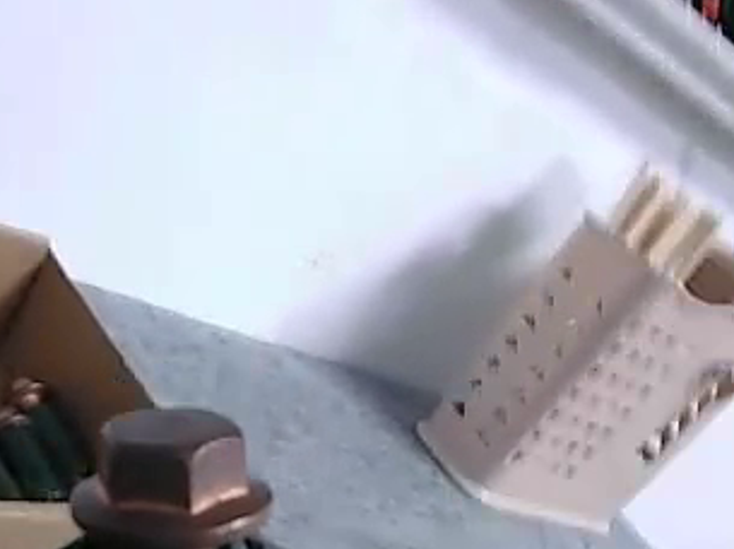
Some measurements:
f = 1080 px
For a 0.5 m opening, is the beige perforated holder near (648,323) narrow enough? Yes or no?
yes
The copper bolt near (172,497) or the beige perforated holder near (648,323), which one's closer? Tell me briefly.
I'd say the copper bolt.
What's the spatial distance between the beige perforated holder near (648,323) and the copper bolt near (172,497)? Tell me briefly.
Roughly 0.513 m.
